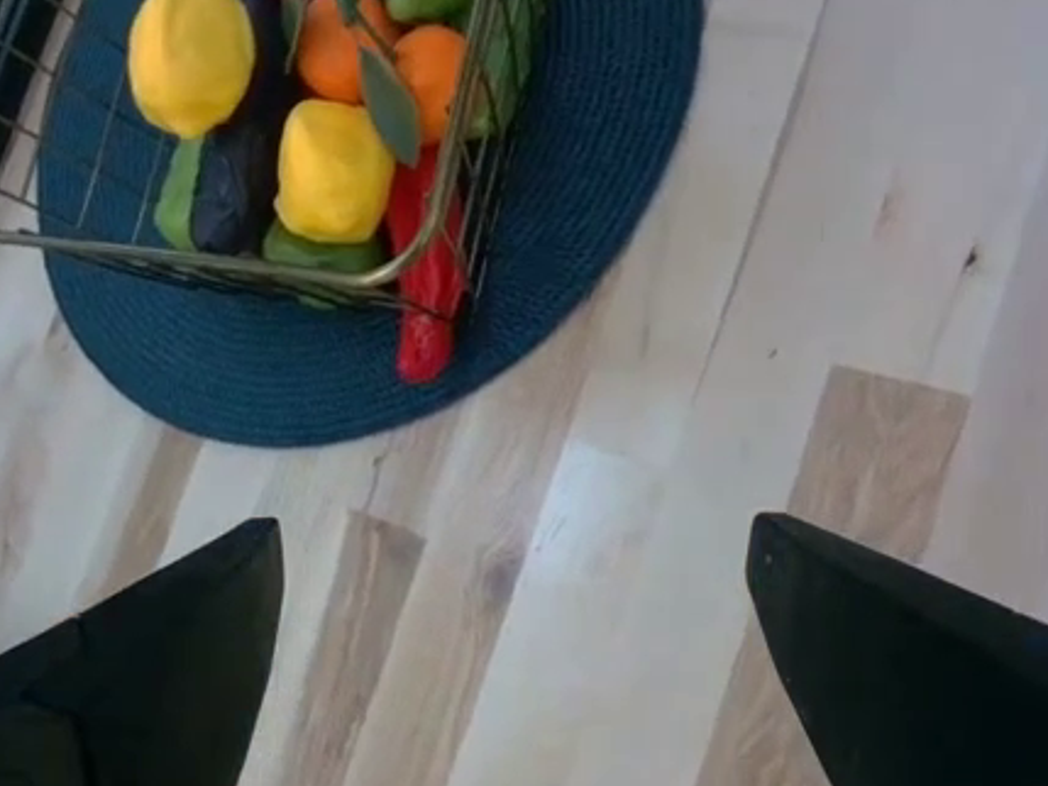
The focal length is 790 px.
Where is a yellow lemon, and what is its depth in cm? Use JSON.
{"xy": [194, 37], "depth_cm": 31.6}
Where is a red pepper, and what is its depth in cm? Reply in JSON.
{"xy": [431, 281], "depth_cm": 32.4}
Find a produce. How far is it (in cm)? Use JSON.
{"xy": [431, 45], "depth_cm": 30.6}
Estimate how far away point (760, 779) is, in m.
0.280
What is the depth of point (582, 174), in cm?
34.8
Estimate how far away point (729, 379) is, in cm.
30.9
